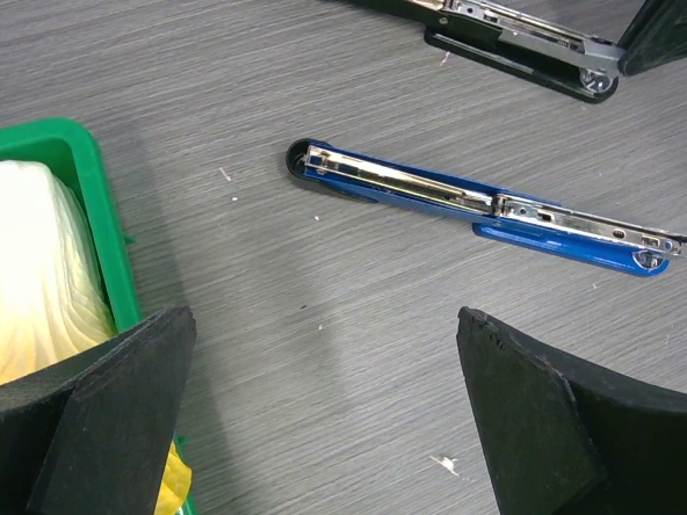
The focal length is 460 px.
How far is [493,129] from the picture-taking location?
33.7cm

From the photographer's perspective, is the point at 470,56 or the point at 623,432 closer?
the point at 623,432

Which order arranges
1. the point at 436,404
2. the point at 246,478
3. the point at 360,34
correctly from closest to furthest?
the point at 246,478 < the point at 436,404 < the point at 360,34

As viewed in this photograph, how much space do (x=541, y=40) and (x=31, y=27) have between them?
33.8 cm

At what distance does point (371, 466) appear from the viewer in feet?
0.966

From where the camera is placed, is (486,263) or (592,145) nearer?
(486,263)

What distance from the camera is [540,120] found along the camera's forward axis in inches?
13.54

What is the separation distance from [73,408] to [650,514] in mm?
93

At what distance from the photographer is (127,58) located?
298 millimetres

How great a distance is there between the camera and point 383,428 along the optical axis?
0.978 ft

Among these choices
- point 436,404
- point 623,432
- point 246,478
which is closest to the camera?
point 623,432

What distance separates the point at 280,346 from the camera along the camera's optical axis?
0.293 m

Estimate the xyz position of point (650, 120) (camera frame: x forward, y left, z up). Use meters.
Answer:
(0.360, -0.241, 0.108)

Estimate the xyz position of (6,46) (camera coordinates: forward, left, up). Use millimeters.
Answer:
(286, 217, 135)

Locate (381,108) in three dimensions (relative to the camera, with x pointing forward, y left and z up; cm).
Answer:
(32.4, -2.7, 10.5)

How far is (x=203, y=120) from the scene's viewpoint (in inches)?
11.89

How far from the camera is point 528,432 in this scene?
98mm

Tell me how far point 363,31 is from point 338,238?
0.152 metres

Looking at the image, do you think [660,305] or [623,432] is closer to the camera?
[623,432]

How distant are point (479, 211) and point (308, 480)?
8.12 inches

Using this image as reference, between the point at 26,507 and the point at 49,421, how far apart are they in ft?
0.040

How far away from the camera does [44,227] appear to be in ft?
0.710

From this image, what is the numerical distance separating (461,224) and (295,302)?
129mm
